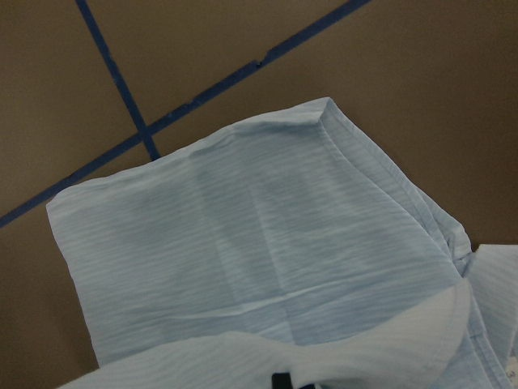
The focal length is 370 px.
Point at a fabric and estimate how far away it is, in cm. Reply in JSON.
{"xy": [279, 230], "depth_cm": 32.1}
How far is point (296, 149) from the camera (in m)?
0.316
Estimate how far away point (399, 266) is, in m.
0.298
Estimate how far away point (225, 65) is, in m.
0.334
